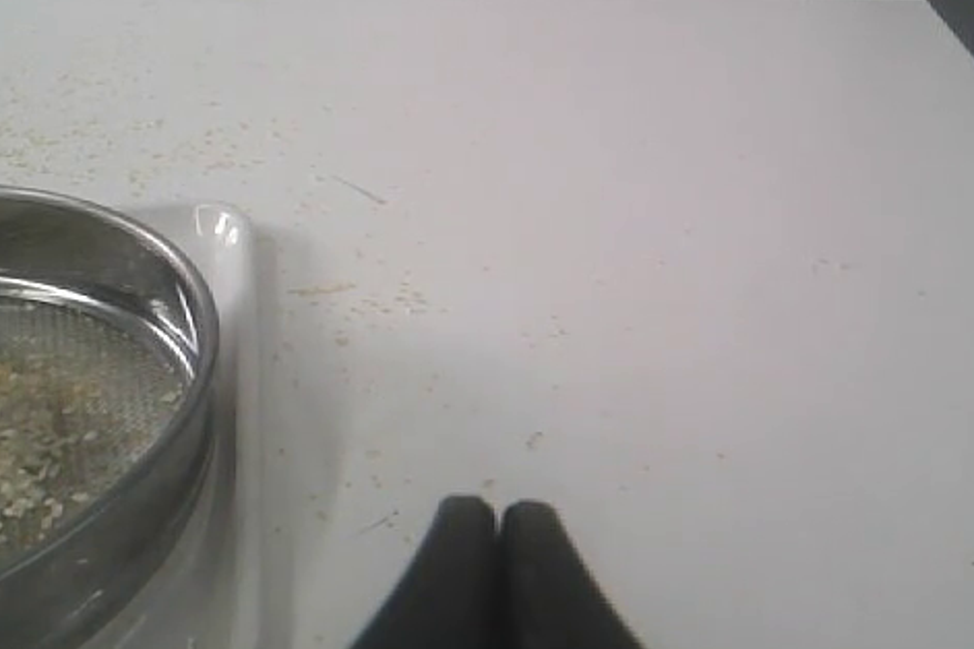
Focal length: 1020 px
<question>If the gripper's shell got scuffed by the sieve at pixel (147,476), which side, left or right in the camera's view, would the scuff most likely be on?</question>
<answer>left</answer>
<question>From which side should air be blown at the tray at pixel (242,536) to move it toward the photo's middle, right or left?</question>
<answer>left</answer>
<question>Suppose a toy car drives from the sieve at pixel (147,476) straight to the photo's right side. Does it have to cross the middle of the photo?</question>
<answer>yes</answer>
